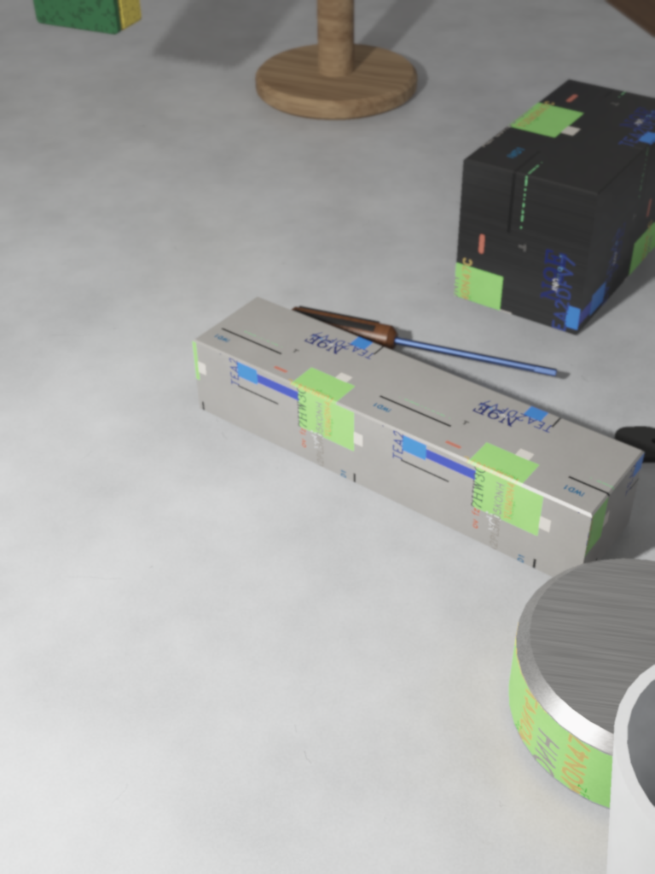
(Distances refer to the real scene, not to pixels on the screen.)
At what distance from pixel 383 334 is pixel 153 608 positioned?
18.8 centimetres

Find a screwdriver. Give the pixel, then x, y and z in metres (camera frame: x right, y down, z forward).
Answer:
(392,339), at (0.031, -0.047, 0.530)

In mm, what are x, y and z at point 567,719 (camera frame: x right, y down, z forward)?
(72, 85, 332)

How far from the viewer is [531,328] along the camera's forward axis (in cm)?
55.4

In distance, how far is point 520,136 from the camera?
54.8 cm

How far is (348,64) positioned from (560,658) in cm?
54.8

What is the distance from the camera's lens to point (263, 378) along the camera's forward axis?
46.5 cm

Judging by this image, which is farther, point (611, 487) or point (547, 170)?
point (547, 170)

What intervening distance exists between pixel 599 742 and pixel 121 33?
2.458 feet

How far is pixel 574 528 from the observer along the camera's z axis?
40.0 centimetres

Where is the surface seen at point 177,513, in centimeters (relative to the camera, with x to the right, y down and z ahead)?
(-6.2, 3.1, 45.2)

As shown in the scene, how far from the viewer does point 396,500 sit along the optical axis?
45.4 centimetres

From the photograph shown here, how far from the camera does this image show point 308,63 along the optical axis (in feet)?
2.63

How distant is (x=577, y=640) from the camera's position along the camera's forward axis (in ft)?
1.16

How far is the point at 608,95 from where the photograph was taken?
1.924ft

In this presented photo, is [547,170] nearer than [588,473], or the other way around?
[588,473]

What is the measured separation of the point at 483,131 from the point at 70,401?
14.55 inches

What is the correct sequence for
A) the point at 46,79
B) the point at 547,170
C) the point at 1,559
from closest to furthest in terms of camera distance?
the point at 1,559 → the point at 547,170 → the point at 46,79
